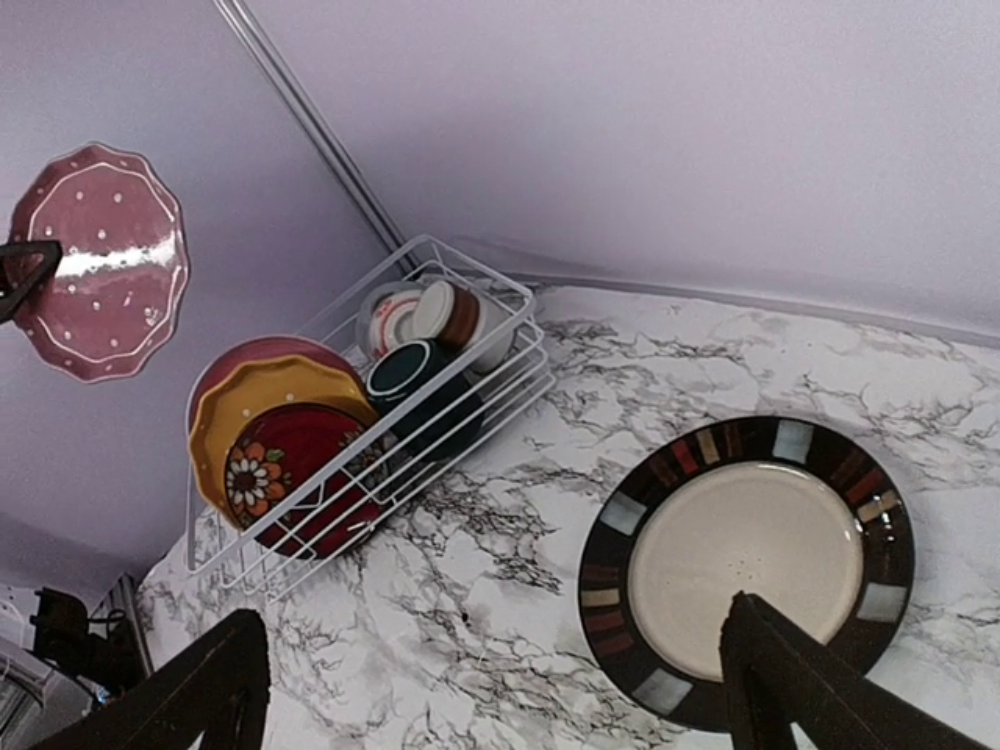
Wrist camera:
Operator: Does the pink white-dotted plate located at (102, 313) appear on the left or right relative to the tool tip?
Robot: left
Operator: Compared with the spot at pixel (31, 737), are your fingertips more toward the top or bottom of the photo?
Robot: top
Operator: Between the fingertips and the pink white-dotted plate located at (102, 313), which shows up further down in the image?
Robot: the fingertips
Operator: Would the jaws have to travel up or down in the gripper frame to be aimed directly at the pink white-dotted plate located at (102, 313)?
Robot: down
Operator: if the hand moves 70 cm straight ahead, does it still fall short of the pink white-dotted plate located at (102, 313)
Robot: no
